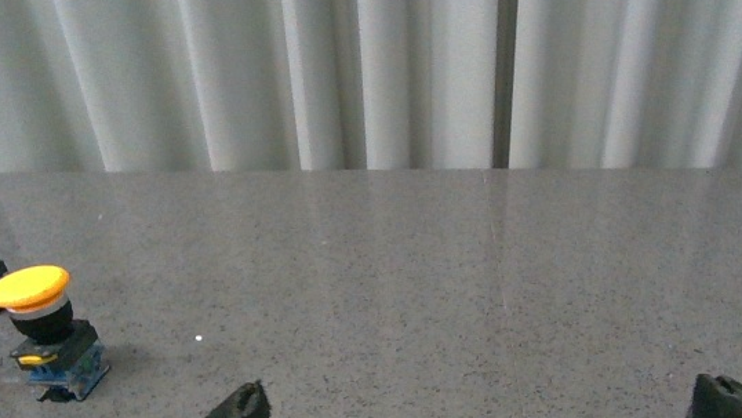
(1) How far must the arm move sideways so the gripper is aligned with the yellow button at pixel column 44, row 327? (Unit: cm)
Solution: Left 21.9cm
(2) Give the along-axis distance from the fingertip plane to the yellow button at pixel column 44, row 327. (Unit: cm)
Solution: About 17.4cm
